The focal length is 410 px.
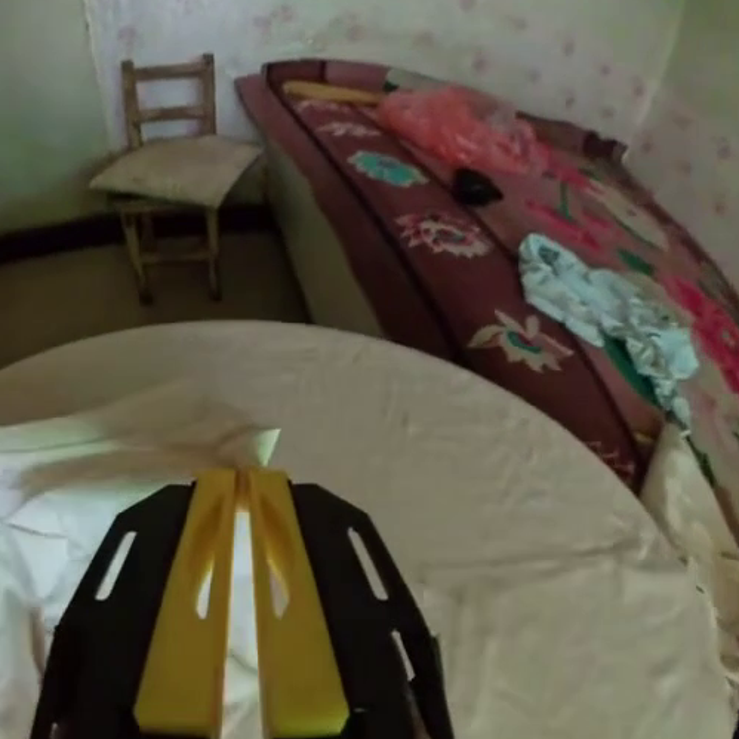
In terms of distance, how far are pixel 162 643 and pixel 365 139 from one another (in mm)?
1156

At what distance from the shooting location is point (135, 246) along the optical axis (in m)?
1.251

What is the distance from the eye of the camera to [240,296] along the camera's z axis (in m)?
1.487

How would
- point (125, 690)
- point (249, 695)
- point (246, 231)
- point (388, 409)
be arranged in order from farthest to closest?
point (246, 231), point (388, 409), point (249, 695), point (125, 690)

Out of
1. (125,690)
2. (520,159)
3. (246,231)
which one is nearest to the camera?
(125,690)

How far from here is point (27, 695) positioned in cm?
13.8

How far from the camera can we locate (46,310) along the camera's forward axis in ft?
4.198

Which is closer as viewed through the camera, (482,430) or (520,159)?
(482,430)

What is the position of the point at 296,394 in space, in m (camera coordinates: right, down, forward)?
(-0.062, 0.021, 0.355)

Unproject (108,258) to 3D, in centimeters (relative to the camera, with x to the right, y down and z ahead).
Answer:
(-105.1, -53.2, 153.1)

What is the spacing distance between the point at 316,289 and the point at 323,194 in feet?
0.961

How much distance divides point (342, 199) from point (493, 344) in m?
0.489

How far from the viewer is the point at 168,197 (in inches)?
44.04

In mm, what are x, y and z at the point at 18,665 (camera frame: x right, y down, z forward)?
(-213, 179, 147)

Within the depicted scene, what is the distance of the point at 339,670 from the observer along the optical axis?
0.188ft

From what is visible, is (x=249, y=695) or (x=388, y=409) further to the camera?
(x=388, y=409)

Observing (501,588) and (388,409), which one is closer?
(501,588)

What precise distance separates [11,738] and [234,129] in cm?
176.4

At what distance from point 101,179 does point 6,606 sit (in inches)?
52.81

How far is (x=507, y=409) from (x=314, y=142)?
2.928 ft

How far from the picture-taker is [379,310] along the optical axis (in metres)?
0.759

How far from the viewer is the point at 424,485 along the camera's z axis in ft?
1.085

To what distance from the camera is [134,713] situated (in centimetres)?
4.1
